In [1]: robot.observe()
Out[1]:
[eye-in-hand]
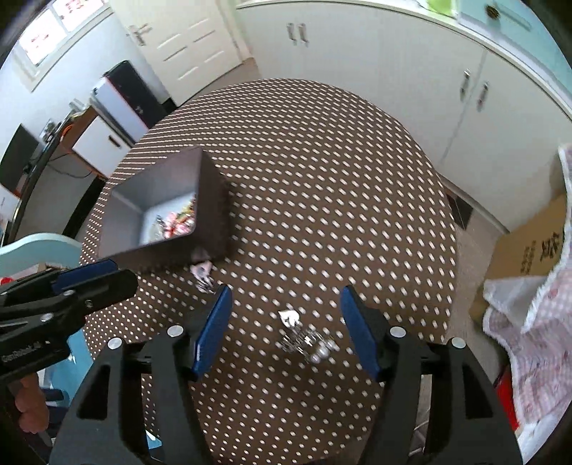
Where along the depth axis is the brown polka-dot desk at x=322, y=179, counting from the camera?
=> 22.6 cm
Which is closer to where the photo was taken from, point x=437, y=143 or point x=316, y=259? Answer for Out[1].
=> point x=316, y=259
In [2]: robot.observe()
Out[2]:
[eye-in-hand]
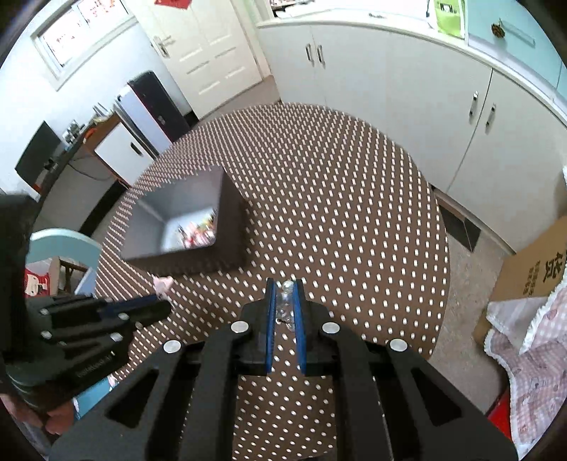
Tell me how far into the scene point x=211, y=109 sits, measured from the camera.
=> 184.3 cm
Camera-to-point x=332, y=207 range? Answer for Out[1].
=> 20.8 cm
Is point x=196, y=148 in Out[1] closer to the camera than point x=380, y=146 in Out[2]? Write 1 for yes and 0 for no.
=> 1
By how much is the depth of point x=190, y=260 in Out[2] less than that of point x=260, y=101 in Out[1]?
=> 9.0 cm
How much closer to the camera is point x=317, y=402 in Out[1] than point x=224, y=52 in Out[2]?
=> 134.1 cm
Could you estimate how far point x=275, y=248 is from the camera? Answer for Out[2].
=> 23.9 cm
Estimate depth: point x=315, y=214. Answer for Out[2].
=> 24.5 cm
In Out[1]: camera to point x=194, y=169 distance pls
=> 21.5 cm
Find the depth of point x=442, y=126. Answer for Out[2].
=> 60.4 cm
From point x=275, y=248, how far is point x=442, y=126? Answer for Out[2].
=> 83.1 cm
